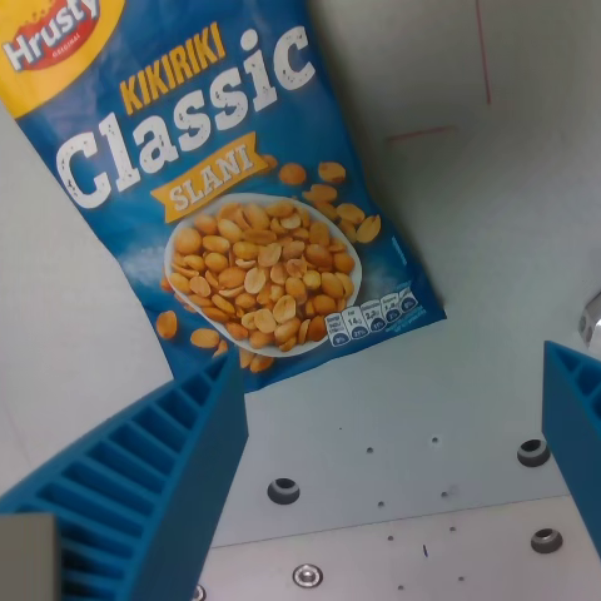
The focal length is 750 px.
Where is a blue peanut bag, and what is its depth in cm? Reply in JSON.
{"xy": [219, 188], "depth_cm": 27.5}
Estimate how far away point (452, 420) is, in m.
0.338
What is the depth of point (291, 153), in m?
0.268
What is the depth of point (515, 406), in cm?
33.6
